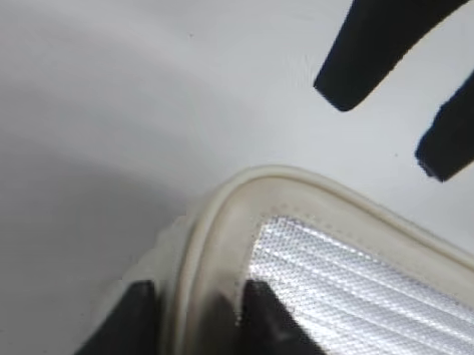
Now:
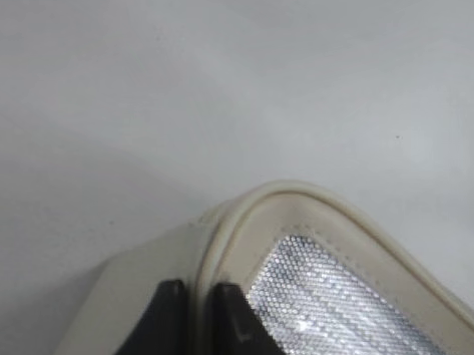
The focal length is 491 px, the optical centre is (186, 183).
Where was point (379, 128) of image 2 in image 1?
[384, 144]
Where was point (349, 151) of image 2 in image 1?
[357, 168]
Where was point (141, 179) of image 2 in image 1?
[162, 208]
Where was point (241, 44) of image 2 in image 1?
[244, 75]
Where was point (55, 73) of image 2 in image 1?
[74, 115]
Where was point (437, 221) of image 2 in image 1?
[450, 229]
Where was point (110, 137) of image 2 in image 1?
[130, 171]
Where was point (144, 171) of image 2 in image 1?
[165, 201]
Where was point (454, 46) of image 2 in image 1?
[446, 62]
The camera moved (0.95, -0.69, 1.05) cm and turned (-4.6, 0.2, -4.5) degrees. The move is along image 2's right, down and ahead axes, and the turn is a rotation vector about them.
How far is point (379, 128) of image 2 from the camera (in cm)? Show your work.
In image 1: (384, 144)
Lens distortion: small
Corrected for the turn = (384, 144) rotated by (4.6, -0.2, 4.5) degrees = (388, 120)
Shift in x = 388 - 379 = 9 px, too small to triangulate
Depth ≈ 31.8 cm
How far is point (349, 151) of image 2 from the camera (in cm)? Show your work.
In image 1: (357, 168)
Lens distortion: small
Corrected for the turn = (357, 168) rotated by (4.6, -0.2, 4.5) degrees = (358, 142)
Shift in x = 358 - 349 = 9 px, too small to triangulate
Depth ≈ 30.7 cm
